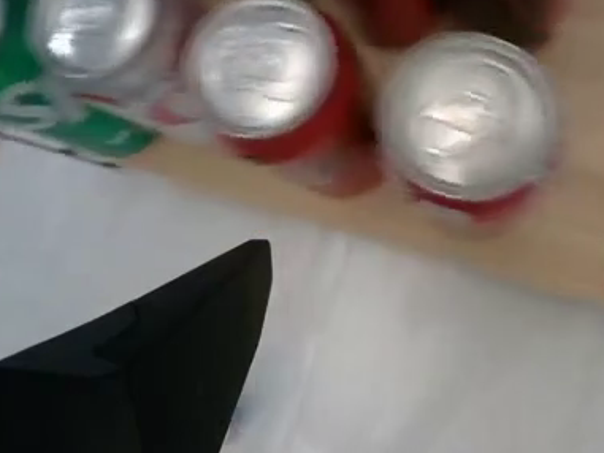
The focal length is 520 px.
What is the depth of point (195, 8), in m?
0.213
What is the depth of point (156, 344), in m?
0.065
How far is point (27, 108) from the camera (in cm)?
23.2
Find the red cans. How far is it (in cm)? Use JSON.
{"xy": [473, 125], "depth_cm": 16.1}
